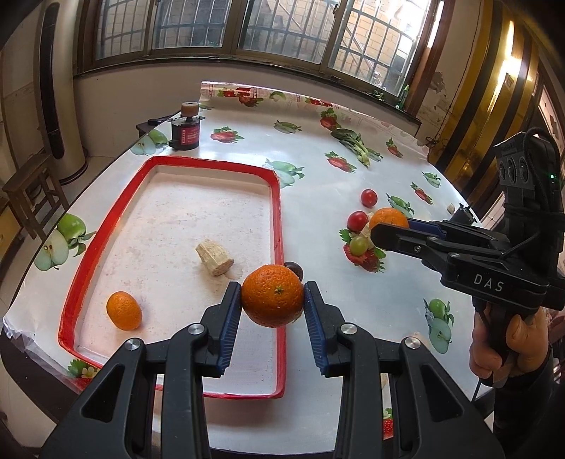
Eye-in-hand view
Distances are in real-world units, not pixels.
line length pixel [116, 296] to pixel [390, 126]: 85.6cm
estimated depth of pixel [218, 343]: 7.4cm
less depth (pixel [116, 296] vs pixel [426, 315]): pixel [116, 296]
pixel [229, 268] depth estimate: 22.8cm
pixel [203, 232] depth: 25.5cm
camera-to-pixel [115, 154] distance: 149.6cm
